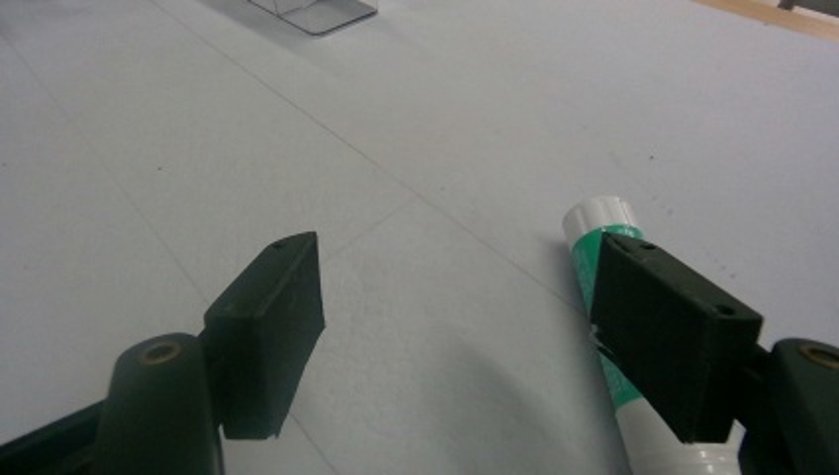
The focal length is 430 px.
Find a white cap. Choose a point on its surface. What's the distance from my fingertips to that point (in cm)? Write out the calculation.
Where the fingertips would meet: pixel (452, 262), depth: about 11.2 cm
White cap: pixel (602, 212), depth: about 15.3 cm
Forward = object depth - fingertip depth = 15.3 - 11.2 = 4.1 cm
Right of the fingertips: about 5.7 cm
Down from the fingertips: about -1.5 cm
Distance = sqrt(forward^2 + right^2 + down^2) = sqrt(4.1^2 + 5.7^2 + (-1.5)^2) = 7.2 cm
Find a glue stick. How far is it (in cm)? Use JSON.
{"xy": [659, 456], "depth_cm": 10.6}
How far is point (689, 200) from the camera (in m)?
0.191
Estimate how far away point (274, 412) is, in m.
0.072
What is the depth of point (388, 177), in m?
0.197
